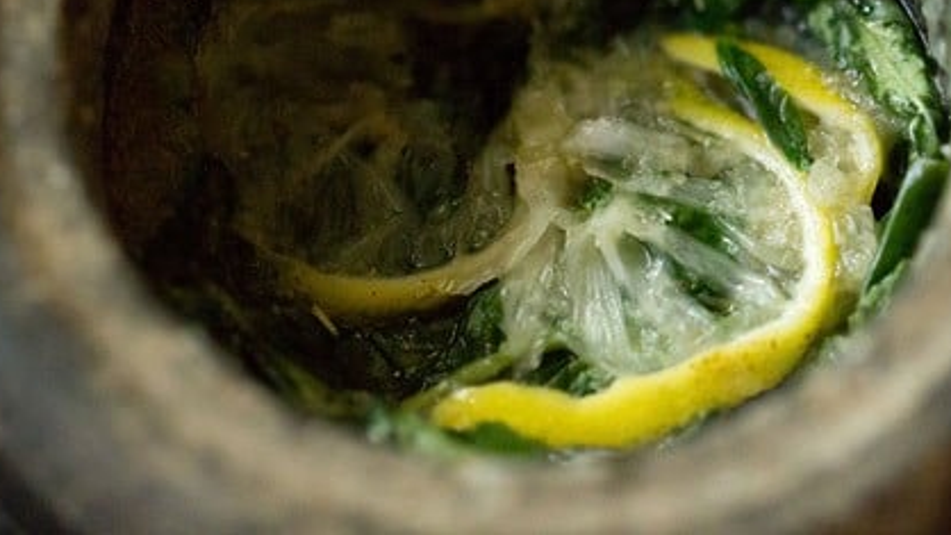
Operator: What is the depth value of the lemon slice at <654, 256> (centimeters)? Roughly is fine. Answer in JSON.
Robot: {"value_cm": 45}
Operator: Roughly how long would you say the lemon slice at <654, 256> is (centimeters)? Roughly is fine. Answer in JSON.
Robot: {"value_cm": 7}
